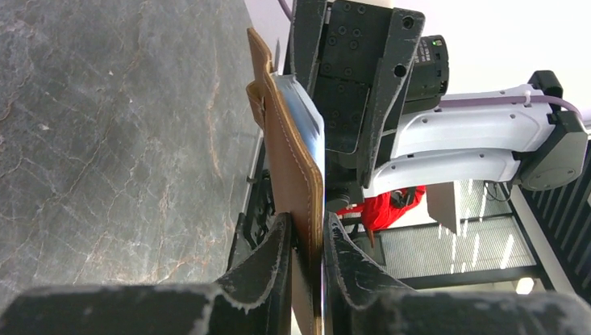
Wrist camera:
Q: Depth to point (210, 236), please. Give it in inches.
A: It's 13.8 inches away.
Q: Point (480, 214) — depth? Give it in inches.
A: Roughly 186.4 inches from the viewpoint.
Q: Which sits closer to the camera, point (297, 219) or point (126, 36), in this frame?
A: Point (297, 219), it seems.
Q: From where the camera sits, does point (101, 252) lie nearer than point (310, 235)? Answer yes or no.
A: No.
Q: I'd like the distance from the camera to point (255, 223). Give it in inches.
A: The camera is 17.7 inches from point (255, 223).
